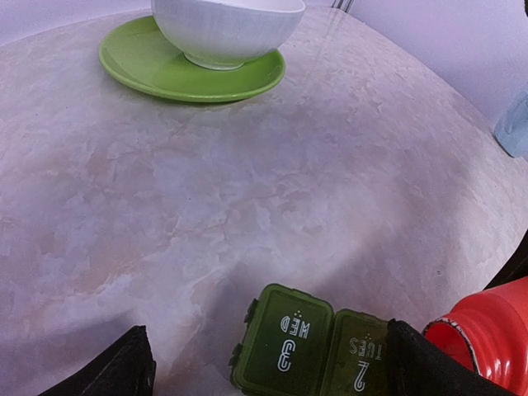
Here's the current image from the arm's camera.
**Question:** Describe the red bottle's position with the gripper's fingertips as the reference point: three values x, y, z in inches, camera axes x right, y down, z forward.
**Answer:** (2.7, -0.3, -1.1)

